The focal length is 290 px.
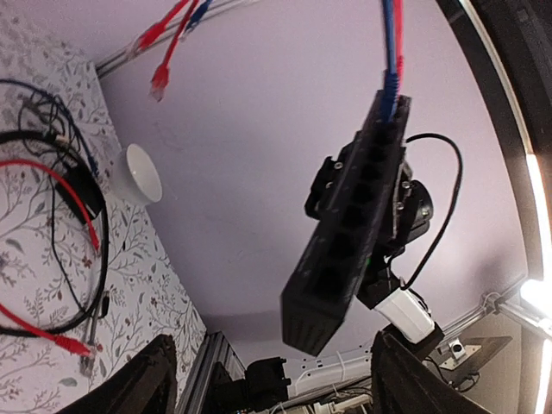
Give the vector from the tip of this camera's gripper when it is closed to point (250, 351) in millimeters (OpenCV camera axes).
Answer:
(-60, 334, 603)

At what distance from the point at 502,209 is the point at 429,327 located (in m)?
0.514

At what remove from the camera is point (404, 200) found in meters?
0.253

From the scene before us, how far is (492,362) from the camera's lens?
1.816 ft

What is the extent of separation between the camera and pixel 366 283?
33.9cm

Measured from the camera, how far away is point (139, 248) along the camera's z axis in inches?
19.59

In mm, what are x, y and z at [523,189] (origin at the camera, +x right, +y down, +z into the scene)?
(2148, -116, 1883)

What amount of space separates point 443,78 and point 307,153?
442 mm

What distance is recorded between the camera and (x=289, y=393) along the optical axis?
0.442m

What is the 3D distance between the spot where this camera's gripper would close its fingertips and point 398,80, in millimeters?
141

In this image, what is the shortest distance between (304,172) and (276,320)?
1.205ft

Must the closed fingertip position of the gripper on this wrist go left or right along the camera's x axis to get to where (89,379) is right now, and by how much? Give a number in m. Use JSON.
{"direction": "left", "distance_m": 0.204}

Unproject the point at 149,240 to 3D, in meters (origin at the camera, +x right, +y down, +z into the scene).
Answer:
(-0.250, 0.075, 0.555)

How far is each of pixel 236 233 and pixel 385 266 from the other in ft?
1.317

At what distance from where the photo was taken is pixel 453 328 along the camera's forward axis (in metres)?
0.684

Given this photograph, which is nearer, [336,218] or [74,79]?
[336,218]

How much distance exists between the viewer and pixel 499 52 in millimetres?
1372

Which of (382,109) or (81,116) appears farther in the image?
(81,116)

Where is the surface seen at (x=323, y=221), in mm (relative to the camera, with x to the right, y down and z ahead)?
(21, 8, 120)

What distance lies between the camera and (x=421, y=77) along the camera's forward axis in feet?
2.136

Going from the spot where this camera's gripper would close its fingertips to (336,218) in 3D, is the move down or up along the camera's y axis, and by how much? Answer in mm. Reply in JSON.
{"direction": "up", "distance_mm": 45}

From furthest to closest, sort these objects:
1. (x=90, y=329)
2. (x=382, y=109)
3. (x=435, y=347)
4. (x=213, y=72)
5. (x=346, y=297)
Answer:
1. (x=213, y=72)
2. (x=435, y=347)
3. (x=90, y=329)
4. (x=382, y=109)
5. (x=346, y=297)

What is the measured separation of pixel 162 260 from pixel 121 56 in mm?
507

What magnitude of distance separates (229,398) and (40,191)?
0.458 meters

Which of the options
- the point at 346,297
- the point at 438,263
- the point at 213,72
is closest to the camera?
the point at 346,297

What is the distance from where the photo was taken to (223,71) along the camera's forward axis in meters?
0.639

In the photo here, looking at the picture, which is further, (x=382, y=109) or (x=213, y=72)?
(x=213, y=72)
